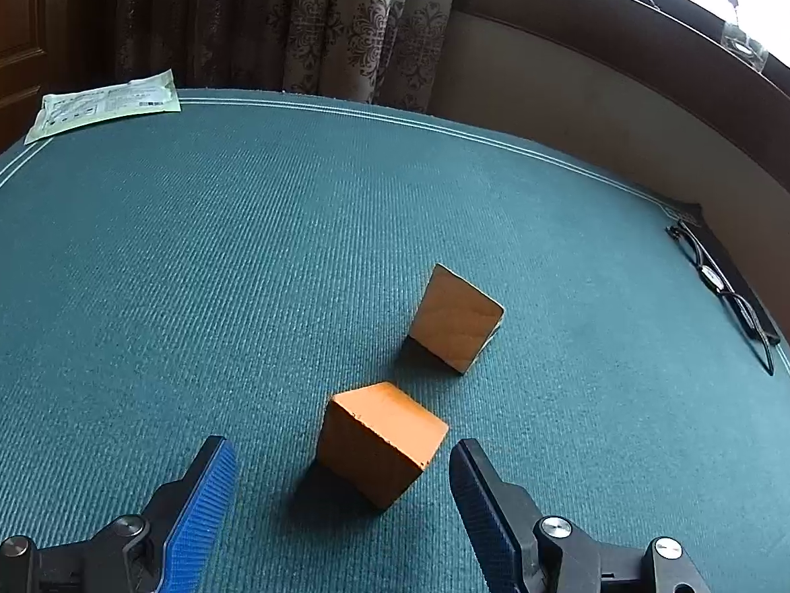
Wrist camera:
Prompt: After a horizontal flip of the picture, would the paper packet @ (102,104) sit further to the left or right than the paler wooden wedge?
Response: right

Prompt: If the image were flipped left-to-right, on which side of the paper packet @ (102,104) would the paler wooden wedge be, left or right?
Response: left

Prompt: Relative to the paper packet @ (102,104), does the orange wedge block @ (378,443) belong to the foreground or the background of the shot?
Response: the foreground

